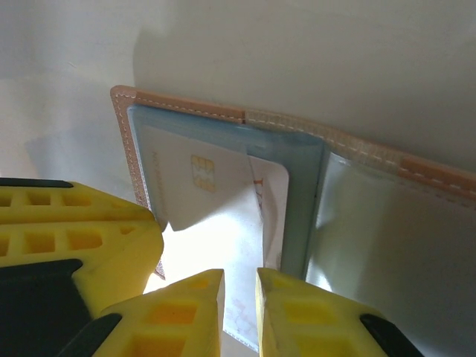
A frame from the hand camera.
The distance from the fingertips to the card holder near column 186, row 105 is 6.0 centimeters.
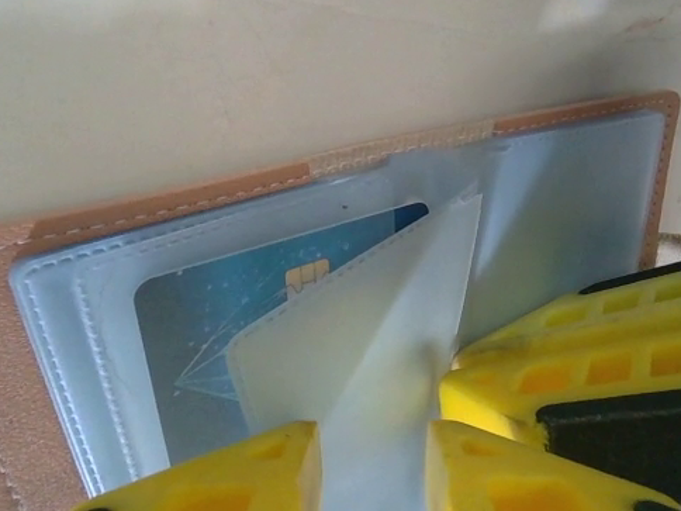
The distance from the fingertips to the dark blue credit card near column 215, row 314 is 3.5 centimeters.
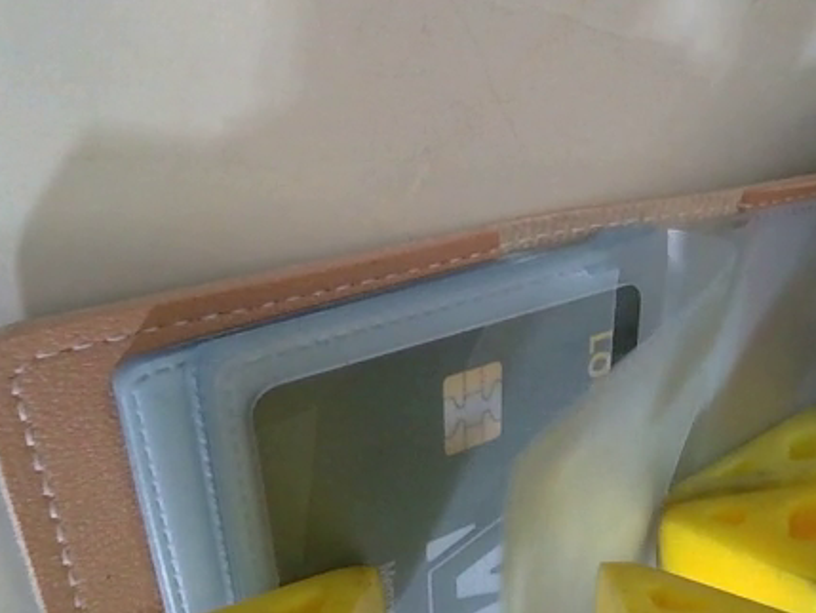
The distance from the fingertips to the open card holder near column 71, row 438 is 5.1 centimeters.
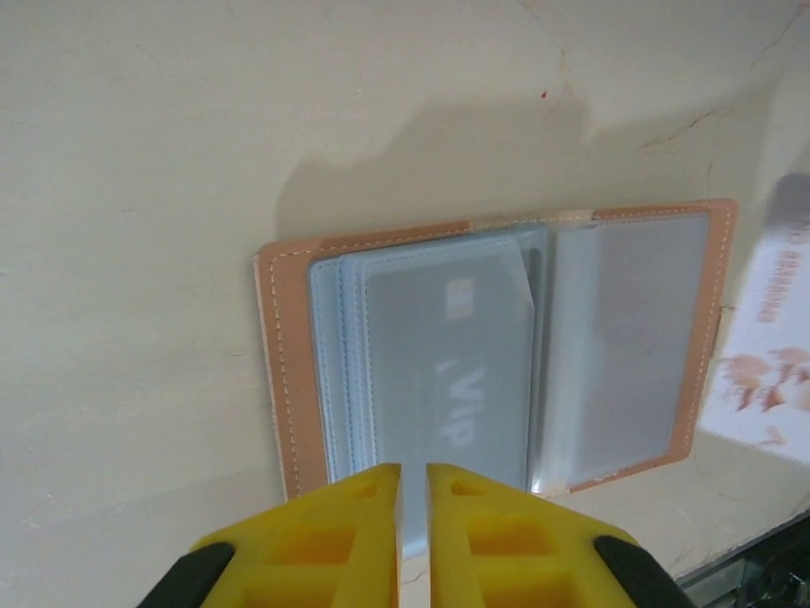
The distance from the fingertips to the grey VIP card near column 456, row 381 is 4.9 centimeters.
